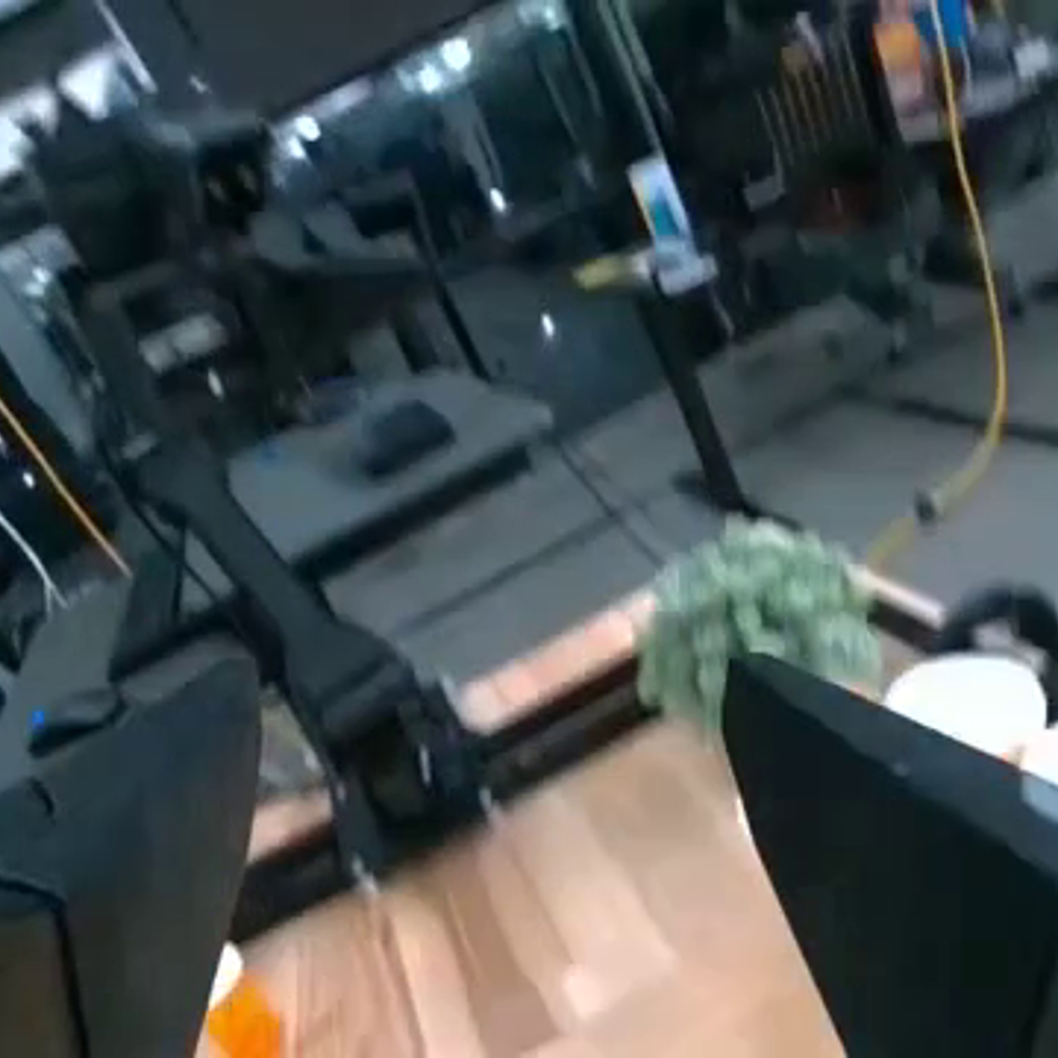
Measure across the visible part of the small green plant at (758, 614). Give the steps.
Actual span ≈ 14.0 cm
Endpoints: (641, 649), (858, 585)
Span in pixels = sqrt((858 - 641)^2 + (649 - 585)^2) = 226 px
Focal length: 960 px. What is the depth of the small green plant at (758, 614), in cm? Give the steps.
Distance from the camera = focal length * actual span / span in pixels = 960 * 14.0 / 226 = 59.5 cm
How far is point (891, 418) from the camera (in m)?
2.888
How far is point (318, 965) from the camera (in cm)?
65.1
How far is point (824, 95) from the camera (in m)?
2.250
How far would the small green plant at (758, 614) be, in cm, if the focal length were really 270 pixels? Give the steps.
Distance from the camera = focal length * actual span / span in pixels = 270 * 14.0 / 226 = 16.7 cm
